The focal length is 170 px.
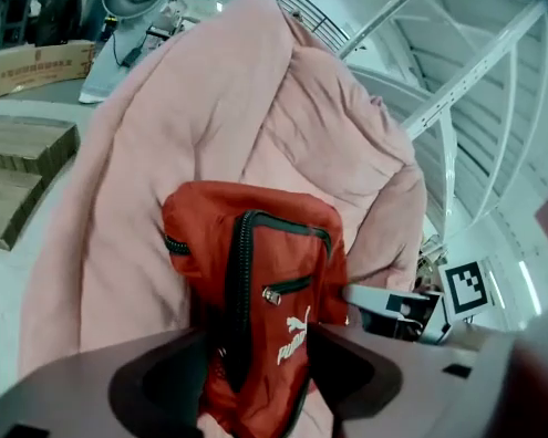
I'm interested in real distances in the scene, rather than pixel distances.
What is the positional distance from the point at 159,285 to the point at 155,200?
63 mm

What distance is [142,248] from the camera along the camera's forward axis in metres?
0.091

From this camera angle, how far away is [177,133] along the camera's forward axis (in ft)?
0.383

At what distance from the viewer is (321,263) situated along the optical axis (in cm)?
23.1

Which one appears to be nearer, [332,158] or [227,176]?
[227,176]

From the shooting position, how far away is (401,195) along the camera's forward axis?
0.393m

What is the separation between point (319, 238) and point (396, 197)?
32.0 centimetres

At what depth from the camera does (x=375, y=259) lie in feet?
1.260

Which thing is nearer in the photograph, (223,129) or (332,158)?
(223,129)

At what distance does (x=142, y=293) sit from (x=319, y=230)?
0.691 feet

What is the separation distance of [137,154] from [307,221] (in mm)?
184

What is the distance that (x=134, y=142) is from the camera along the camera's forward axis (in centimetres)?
8.8

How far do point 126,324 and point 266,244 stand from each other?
11.9 centimetres

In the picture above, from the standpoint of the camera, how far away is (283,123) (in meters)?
0.267

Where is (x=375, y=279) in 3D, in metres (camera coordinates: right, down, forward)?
(0.260, 0.144, 0.372)

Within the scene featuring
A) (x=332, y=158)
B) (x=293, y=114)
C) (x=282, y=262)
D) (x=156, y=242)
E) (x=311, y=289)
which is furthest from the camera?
(x=332, y=158)

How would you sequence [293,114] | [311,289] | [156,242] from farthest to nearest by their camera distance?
1. [293,114]
2. [311,289]
3. [156,242]

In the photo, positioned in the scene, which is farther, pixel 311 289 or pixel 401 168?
pixel 401 168

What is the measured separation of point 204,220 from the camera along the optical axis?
11.1cm

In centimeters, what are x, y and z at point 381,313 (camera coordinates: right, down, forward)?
(14.1, 11.6, 17.5)

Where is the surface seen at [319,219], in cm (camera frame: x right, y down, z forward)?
(6.1, 0.0, 22.4)

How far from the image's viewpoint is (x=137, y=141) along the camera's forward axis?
0.090 meters

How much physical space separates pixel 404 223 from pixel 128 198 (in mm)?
523
